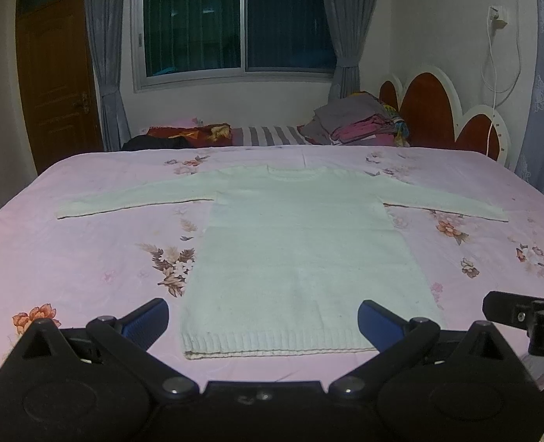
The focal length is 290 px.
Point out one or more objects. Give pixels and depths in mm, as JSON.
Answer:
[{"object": "pink floral bed sheet", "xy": [77, 249], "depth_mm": 471}, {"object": "pale cream knit sweater", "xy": [295, 249], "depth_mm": 495}, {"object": "red headboard", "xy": [440, 112], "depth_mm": 1505}, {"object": "wooden door", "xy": [57, 81], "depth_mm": 1798}]

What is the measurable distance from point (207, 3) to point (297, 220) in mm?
2249

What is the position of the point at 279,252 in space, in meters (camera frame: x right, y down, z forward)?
(0.013, 0.053, 0.488)

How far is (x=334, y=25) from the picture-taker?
191.2 cm

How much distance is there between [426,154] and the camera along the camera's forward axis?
3.251 feet

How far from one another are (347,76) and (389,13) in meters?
0.765

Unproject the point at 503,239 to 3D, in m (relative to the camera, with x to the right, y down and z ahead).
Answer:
(0.551, 0.037, 0.525)

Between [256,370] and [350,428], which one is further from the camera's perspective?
[256,370]

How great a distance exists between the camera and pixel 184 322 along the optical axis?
351 millimetres

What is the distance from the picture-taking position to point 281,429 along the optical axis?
1.78 inches

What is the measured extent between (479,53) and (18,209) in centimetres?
212.6

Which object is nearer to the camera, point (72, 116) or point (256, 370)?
point (256, 370)

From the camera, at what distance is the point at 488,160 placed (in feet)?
3.252

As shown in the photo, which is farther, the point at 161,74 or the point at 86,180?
the point at 161,74

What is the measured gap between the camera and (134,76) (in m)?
1.993

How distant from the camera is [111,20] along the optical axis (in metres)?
1.583

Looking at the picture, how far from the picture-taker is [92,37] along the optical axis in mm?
1591

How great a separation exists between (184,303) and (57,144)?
2669 millimetres
